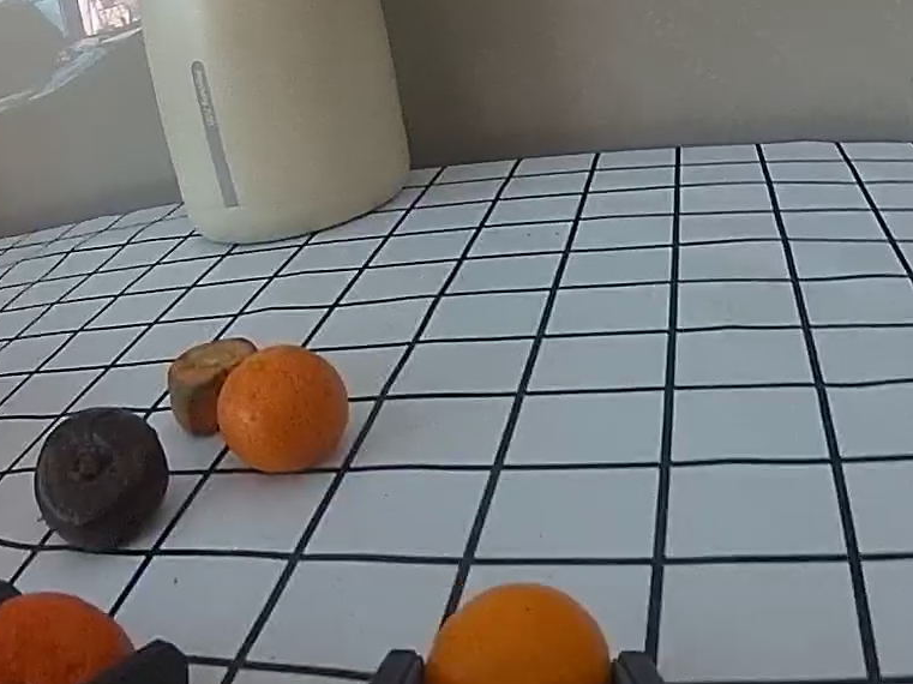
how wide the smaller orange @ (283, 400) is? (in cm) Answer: 3.9 centimeters.
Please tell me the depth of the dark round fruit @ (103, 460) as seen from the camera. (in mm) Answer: 242 millimeters.
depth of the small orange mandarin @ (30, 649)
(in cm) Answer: 16.1 centimeters.
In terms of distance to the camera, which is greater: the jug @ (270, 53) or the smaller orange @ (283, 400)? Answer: The jug.
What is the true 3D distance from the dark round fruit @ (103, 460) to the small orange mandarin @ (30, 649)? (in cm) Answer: 9.2 centimeters.
